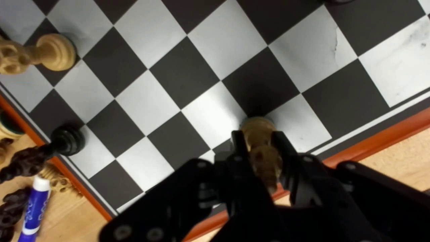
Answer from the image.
estimated depth of the chess board seen at (183,74) = 18.5cm
the spot at pixel (139,154) distance to camera = 22.0cm
line length the spot at pixel (139,154) to the chess board seen at (183,74) = 8.6cm
